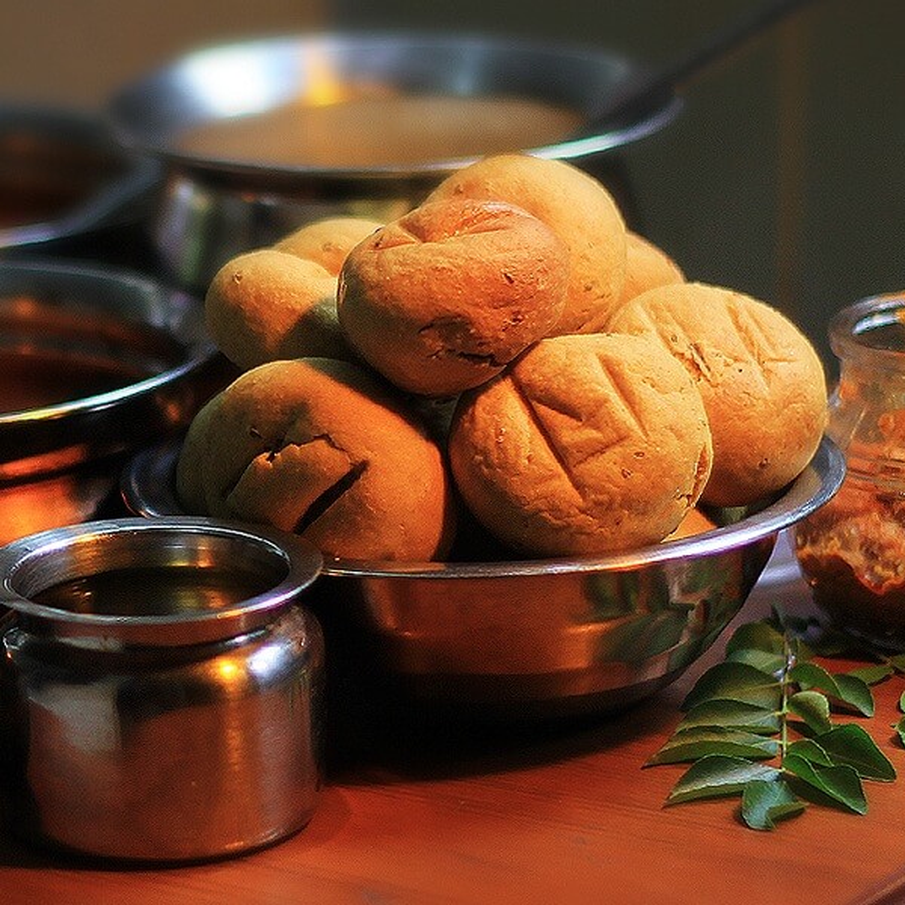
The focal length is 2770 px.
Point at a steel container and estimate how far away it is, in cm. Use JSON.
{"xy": [527, 610], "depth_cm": 67.0}
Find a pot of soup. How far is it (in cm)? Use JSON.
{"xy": [356, 128], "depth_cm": 104.1}
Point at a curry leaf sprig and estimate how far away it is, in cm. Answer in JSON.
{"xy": [800, 729], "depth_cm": 71.4}
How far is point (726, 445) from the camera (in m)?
0.706
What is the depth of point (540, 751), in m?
0.706
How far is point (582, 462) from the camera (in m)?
0.665
